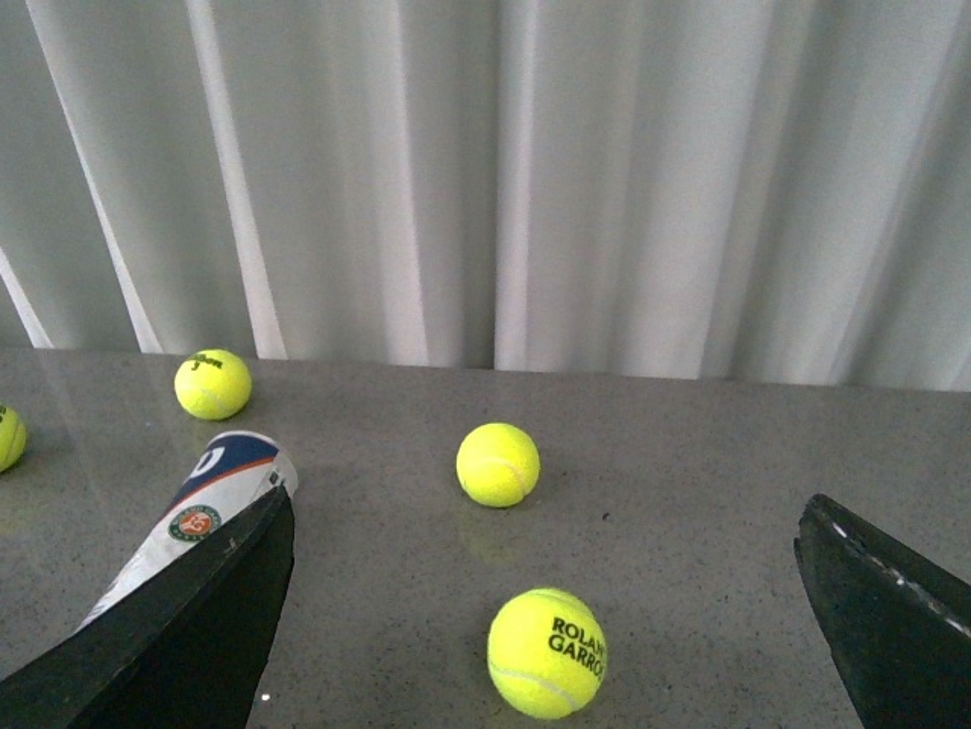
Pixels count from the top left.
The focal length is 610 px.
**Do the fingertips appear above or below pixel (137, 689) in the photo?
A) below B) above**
B)

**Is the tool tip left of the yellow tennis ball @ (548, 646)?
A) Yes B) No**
A)

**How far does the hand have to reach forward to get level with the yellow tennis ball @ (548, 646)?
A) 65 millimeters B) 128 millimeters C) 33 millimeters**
B)

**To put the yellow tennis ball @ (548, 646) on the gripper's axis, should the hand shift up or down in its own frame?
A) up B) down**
B)

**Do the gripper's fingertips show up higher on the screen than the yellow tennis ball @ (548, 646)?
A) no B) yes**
B)

